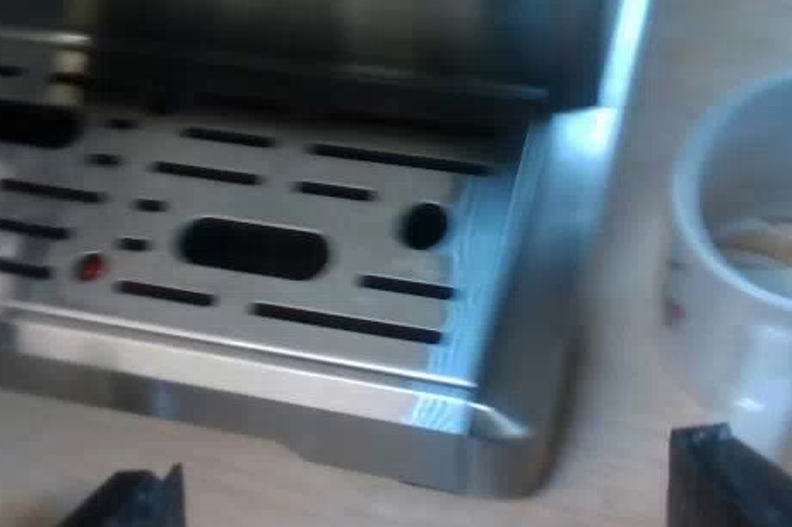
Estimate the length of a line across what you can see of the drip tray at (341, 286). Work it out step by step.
Real size ≈ 11.7 cm
Edge pixels: (186, 420), (227, 101)
Size in the image = √((227 - 186)² + (420 - 101)²) = 322 px
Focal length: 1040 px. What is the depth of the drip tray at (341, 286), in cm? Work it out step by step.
Distance = focal length · real size / size in the image = 1040 · 11.7 / 322 = 37.8 cm
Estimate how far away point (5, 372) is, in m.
0.373
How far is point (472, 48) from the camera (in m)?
0.357
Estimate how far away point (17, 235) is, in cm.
37.3
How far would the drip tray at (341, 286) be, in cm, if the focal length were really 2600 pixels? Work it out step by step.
Distance = focal length · real size / size in the image = 2600 · 11.7 / 322 = 94.5 cm
